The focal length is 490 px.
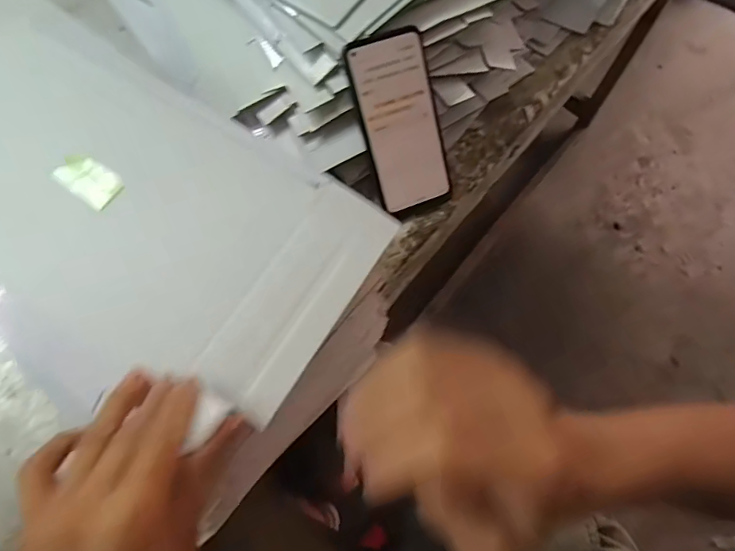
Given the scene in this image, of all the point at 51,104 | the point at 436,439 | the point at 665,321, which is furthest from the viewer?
the point at 665,321

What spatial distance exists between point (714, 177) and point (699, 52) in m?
0.446

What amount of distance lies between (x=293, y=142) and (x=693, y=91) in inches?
58.49

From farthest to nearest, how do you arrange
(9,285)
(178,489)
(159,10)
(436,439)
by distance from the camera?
(159,10)
(9,285)
(178,489)
(436,439)

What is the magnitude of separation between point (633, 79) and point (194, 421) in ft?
4.936

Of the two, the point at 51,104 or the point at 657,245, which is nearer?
the point at 51,104

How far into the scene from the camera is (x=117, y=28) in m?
0.565

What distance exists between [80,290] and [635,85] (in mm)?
1491

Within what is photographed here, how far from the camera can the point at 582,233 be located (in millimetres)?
1277

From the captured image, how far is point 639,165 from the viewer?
1334 millimetres

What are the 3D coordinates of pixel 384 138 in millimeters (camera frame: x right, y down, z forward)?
(16, -126, 446)

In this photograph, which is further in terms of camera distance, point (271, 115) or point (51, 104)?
point (271, 115)

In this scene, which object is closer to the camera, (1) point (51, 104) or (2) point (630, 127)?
(1) point (51, 104)

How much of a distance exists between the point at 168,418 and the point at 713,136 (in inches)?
64.82

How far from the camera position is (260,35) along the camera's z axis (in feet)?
1.549

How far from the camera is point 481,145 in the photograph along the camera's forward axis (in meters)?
0.515

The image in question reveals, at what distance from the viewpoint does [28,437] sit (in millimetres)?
402

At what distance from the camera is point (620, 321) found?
120.5cm

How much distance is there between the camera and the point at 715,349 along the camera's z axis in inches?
44.10

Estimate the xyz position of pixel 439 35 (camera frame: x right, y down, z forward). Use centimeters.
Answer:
(6.5, -21.7, 43.9)

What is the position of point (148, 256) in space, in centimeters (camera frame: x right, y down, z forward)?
(-16.7, -1.5, 37.0)

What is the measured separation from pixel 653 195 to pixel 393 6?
45.73 inches

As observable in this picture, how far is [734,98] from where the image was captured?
1440 millimetres
